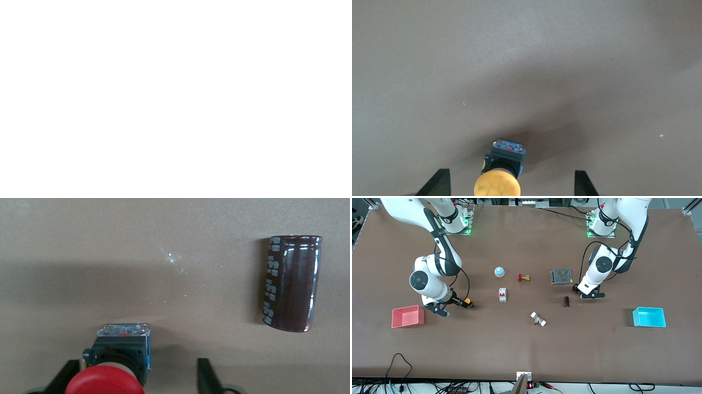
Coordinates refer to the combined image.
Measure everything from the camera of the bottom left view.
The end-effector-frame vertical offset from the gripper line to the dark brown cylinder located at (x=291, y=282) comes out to 0.060 m up.
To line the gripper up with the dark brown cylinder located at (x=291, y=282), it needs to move 0.097 m right.
